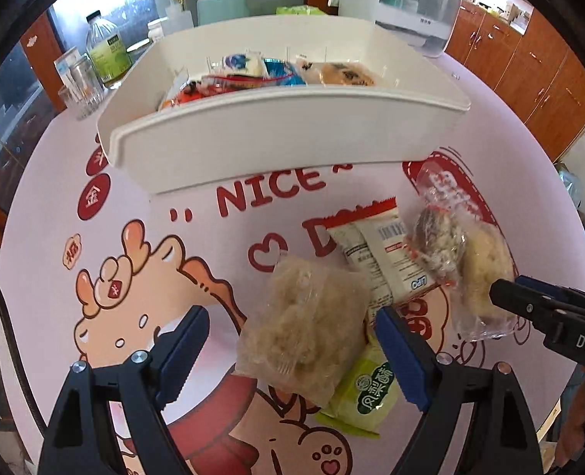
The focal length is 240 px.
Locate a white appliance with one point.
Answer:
[413,12]

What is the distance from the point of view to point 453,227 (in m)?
0.138

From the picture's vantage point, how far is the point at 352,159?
0.199 meters

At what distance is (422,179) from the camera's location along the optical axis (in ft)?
0.676

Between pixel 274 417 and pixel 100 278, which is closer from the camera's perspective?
pixel 274 417

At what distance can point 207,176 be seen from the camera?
18.4 cm

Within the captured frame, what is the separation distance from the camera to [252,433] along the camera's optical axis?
4.65 inches

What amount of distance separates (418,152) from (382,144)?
0.048 metres

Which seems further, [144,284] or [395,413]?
[144,284]

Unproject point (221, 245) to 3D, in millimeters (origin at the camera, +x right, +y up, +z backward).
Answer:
(-54, -5, -174)

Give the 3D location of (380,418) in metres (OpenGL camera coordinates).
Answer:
(0.057, -0.115, -0.110)

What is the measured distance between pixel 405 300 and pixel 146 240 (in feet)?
0.679

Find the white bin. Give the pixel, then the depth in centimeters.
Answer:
(283, 138), 16.2 centimeters

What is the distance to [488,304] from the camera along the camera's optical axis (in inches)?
5.09

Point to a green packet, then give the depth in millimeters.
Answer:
[367,397], 117 millimeters

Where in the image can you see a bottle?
(106, 47)

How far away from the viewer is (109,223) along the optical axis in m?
0.180

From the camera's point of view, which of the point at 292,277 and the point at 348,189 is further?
the point at 348,189

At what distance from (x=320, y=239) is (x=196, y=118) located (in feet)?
0.398

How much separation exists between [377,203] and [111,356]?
9.92 inches

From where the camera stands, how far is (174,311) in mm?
152
